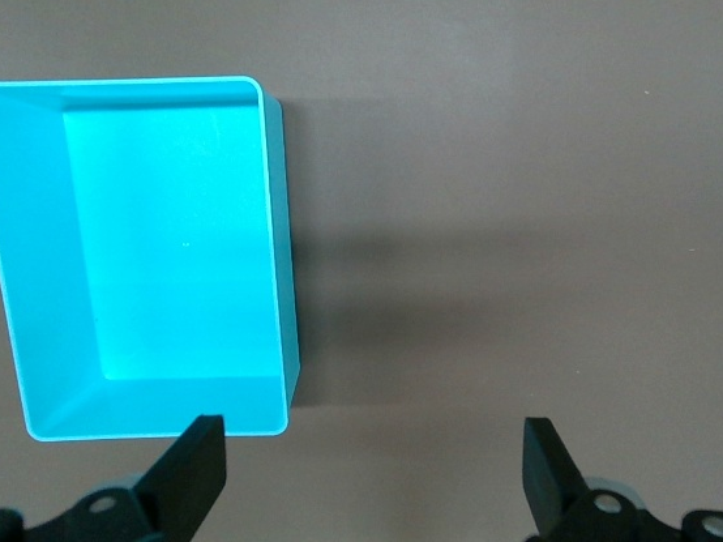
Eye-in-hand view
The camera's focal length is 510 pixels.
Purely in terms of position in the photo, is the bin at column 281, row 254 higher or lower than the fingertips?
Higher.
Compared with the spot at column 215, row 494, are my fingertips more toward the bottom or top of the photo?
Top.
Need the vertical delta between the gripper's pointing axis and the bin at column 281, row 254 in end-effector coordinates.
Up: 1.6 cm.
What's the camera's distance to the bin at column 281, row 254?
Approx. 47.3 cm.
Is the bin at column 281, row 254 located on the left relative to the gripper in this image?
Yep.
